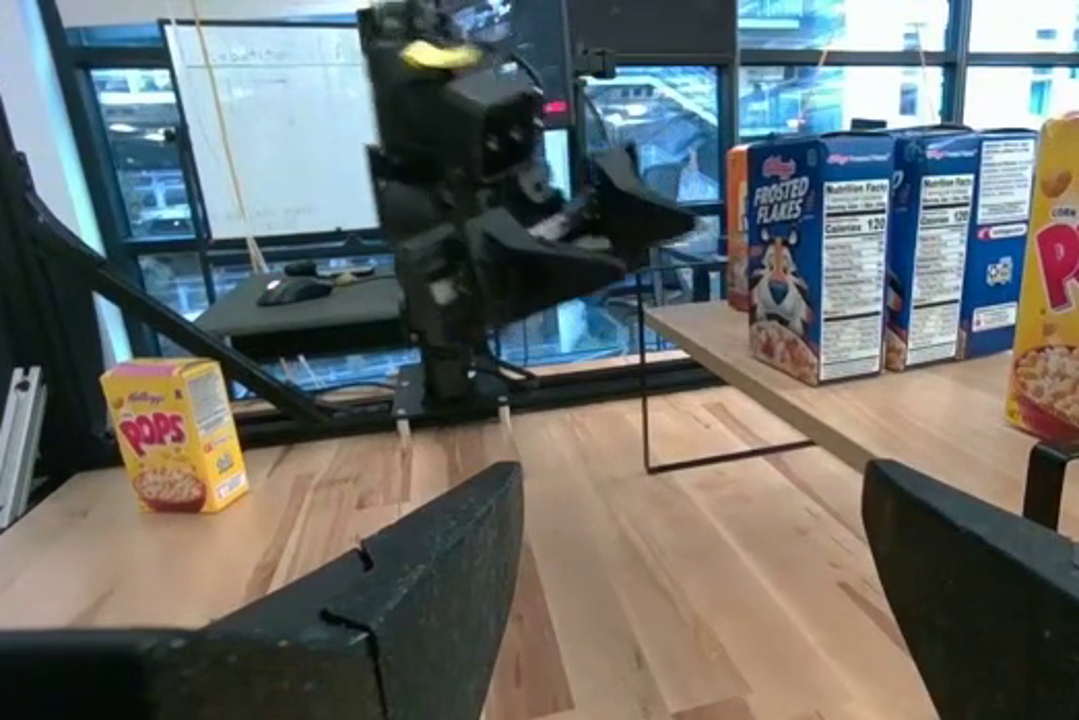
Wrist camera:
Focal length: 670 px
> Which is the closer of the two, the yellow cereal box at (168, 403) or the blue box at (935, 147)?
blue box
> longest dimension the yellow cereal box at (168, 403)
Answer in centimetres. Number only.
13.2
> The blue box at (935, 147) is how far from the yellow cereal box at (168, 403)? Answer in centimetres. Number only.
56.9
